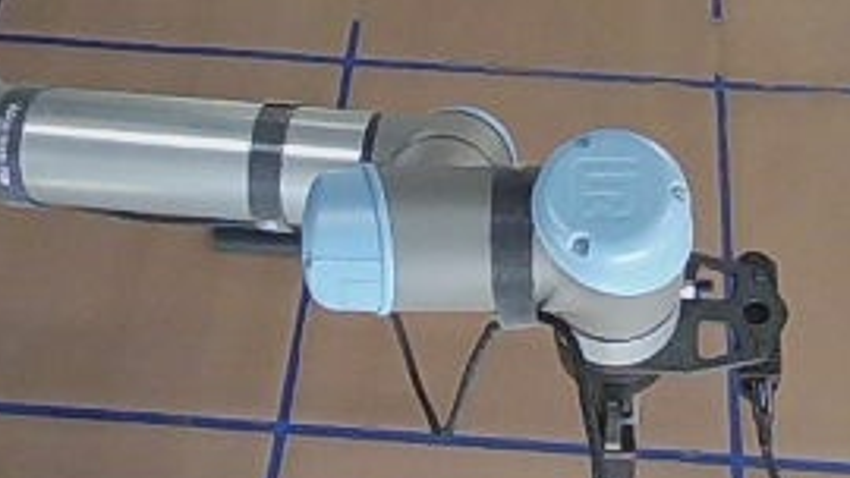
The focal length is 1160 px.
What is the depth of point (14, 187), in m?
0.72
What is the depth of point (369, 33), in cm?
127.5
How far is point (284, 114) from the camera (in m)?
0.72
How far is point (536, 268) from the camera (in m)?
0.56
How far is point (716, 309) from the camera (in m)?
0.67
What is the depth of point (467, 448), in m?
1.01
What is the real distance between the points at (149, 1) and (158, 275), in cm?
34.8
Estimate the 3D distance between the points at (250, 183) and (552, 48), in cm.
61.1
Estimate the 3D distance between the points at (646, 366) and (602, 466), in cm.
9.0
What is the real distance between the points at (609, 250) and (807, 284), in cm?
62.9
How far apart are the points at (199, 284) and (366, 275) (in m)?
0.58
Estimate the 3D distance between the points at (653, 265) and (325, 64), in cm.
76.5
